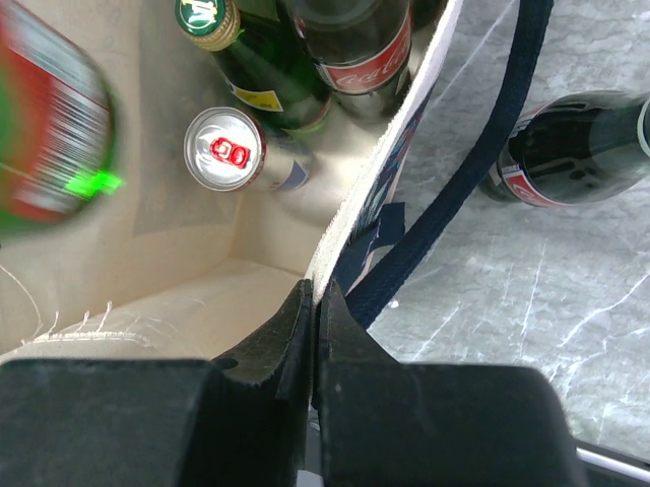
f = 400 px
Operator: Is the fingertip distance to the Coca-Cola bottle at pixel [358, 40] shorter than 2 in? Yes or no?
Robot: No.
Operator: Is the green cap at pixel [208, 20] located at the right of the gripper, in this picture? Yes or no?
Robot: No.
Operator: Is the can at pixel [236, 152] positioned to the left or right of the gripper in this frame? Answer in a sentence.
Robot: To bring the tool in line with the can at pixel [236, 152], nudge it left.
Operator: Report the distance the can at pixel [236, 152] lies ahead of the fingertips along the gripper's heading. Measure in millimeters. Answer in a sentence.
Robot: The forward offset of the can at pixel [236, 152] from the gripper's fingertips along the tool axis is 116 mm.
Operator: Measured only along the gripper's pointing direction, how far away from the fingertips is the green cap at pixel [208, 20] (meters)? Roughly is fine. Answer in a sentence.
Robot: The fingertips would come level with the green cap at pixel [208, 20] after a forward move of 0.11 m.
